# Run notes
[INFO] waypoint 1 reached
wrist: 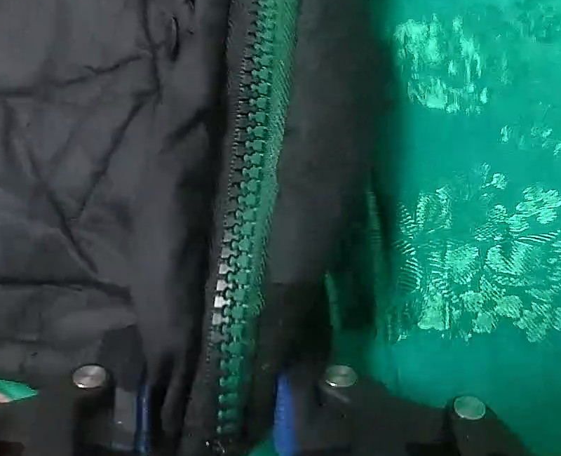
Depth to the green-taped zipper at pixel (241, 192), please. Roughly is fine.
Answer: Roughly 9 centimetres
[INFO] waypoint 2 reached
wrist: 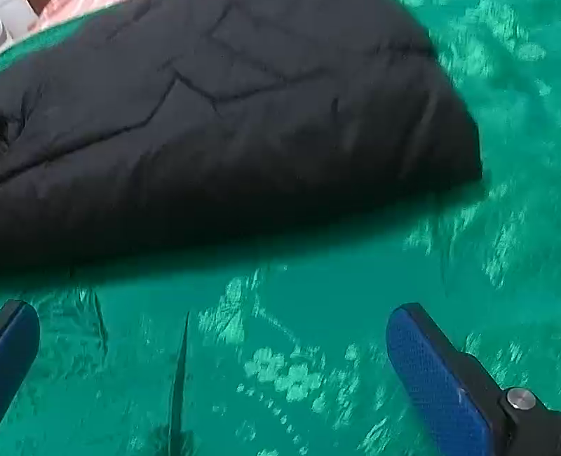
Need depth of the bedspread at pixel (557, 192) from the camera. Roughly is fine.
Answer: Roughly 16 centimetres
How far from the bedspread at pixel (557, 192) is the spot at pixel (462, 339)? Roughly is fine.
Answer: Roughly 9 centimetres
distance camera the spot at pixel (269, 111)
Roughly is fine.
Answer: Roughly 17 centimetres
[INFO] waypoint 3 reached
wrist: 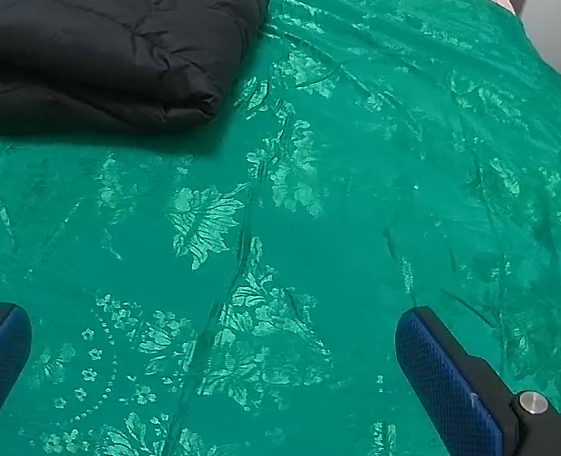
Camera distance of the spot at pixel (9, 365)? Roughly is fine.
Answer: Roughly 9 centimetres
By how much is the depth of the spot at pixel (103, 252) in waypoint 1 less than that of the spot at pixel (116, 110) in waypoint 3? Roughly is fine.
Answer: 20 centimetres
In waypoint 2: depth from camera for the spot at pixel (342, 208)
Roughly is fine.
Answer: Roughly 18 centimetres
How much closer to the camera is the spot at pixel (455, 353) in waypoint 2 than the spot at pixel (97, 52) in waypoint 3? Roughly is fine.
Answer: 21 centimetres
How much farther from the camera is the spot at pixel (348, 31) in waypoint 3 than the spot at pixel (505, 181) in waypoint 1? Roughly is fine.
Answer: 49 centimetres
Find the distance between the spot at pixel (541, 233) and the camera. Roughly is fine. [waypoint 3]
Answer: Roughly 37 centimetres
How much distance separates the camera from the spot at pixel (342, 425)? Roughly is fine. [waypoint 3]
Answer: Roughly 24 centimetres
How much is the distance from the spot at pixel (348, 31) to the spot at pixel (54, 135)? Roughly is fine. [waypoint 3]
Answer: Roughly 44 centimetres
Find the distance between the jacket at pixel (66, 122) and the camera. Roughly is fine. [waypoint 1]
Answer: Roughly 15 centimetres
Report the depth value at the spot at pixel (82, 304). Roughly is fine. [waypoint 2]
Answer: Roughly 19 centimetres
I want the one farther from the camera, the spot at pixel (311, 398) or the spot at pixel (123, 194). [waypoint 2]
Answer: The spot at pixel (123, 194)
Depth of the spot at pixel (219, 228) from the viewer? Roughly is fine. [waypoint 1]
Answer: Roughly 9 centimetres
